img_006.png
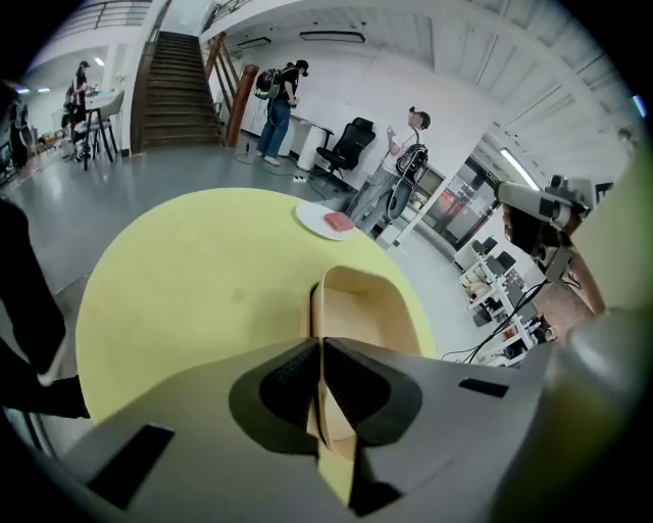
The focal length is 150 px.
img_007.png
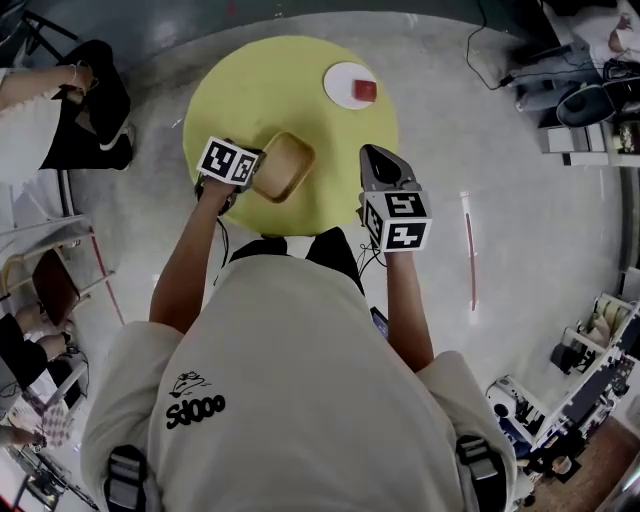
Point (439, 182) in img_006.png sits 1.58 meters from the camera.
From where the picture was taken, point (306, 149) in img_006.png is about 2.09 meters away.
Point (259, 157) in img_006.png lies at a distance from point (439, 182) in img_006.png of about 2.52 meters.
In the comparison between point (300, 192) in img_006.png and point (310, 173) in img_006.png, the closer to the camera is point (300, 192) in img_006.png.
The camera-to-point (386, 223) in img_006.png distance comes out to 2.16 meters.
